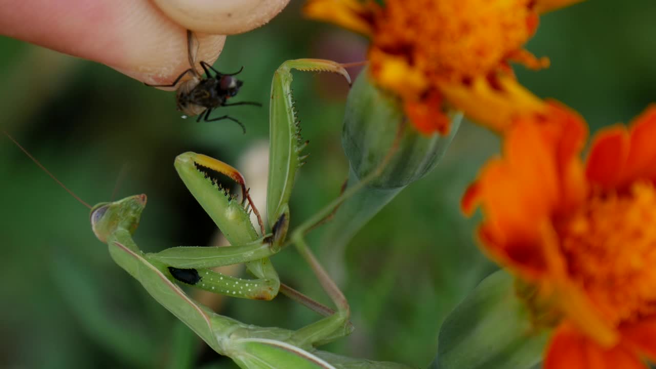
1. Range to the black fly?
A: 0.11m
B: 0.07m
A
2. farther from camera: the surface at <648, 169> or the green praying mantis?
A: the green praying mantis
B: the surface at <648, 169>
A
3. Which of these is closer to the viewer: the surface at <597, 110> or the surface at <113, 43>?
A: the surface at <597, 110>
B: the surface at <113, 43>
B
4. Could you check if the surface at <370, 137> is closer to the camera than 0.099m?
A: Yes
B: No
A
